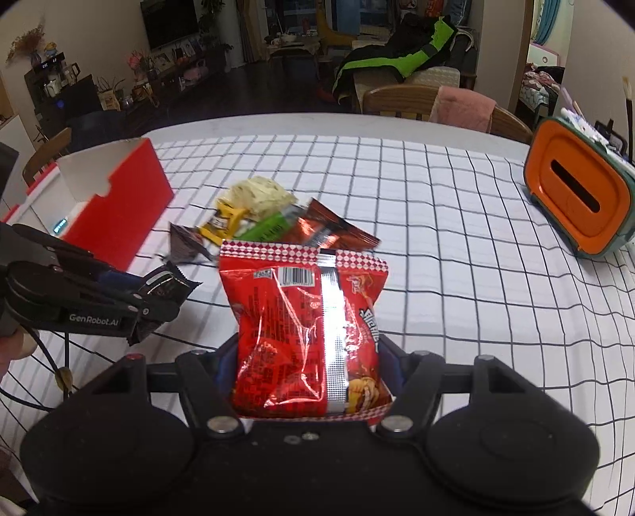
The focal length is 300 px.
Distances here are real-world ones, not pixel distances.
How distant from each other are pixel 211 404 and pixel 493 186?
1.532 ft

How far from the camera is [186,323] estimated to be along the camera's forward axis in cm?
27.8

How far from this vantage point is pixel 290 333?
12.5 cm

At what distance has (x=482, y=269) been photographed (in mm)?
291

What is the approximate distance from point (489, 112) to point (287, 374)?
2.464 ft

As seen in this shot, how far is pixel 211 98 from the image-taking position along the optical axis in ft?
9.135

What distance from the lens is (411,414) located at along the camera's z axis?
0.059 metres

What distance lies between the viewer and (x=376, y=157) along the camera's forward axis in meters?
0.435

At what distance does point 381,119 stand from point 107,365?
0.608m

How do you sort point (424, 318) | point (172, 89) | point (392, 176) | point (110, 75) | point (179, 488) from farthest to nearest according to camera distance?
point (172, 89) → point (110, 75) → point (392, 176) → point (424, 318) → point (179, 488)

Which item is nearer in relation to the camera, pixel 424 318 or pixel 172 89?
pixel 424 318

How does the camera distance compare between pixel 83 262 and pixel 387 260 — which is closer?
pixel 83 262

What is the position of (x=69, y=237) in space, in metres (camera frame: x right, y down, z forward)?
(-0.251, -0.035, 0.230)

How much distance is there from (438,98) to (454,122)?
2.93 inches

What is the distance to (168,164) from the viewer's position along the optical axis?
1.589 ft

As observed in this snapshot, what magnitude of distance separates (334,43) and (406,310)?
4.547 metres

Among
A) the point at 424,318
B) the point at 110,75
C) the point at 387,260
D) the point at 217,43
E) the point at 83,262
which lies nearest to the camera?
the point at 83,262

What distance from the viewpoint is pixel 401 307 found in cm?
27.3

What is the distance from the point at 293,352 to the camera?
0.121 metres

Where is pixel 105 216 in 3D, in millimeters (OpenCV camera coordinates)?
(-239, -64, 280)

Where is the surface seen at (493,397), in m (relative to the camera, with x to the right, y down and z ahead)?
(0.046, 0.032, 0.059)

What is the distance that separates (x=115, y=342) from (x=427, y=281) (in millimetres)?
341

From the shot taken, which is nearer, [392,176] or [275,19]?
[392,176]
